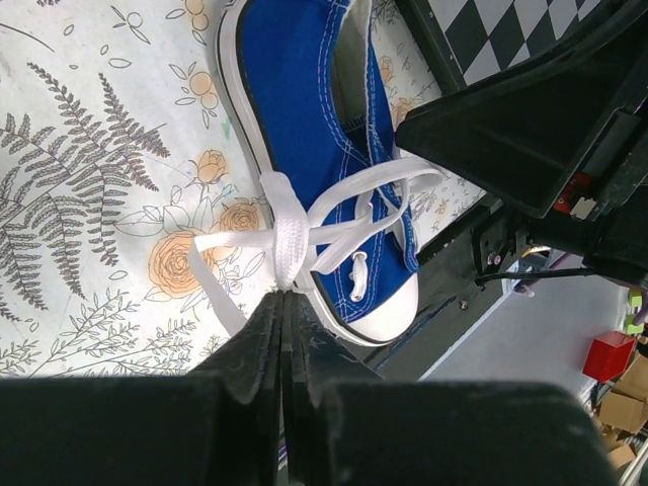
Query: Can you tell how far the spot at (214,160) is from the camera? [cm] No need to be exact. Tell me briefly.
Result: About 24 cm from the camera.
Query: Looking at this photo, is the spot at (604,295) or the spot at (317,130) farther from where the picture was taken? Answer in a sentence.
Result: That's the spot at (604,295).
Query: In this picture, how far from the camera is the spot at (504,234)? [cm] No need to be exact. Answer in a sentence.
Result: The depth is 45 cm.
Query: depth of the spot at (559,187)
[cm] No need to be exact. Tell me briefly.
Result: 19 cm or so.
Query: Could you estimate how far the spot at (502,129) is from the camera? [cm] No need to be exact. Answer in a sentence.
Result: The depth is 20 cm.
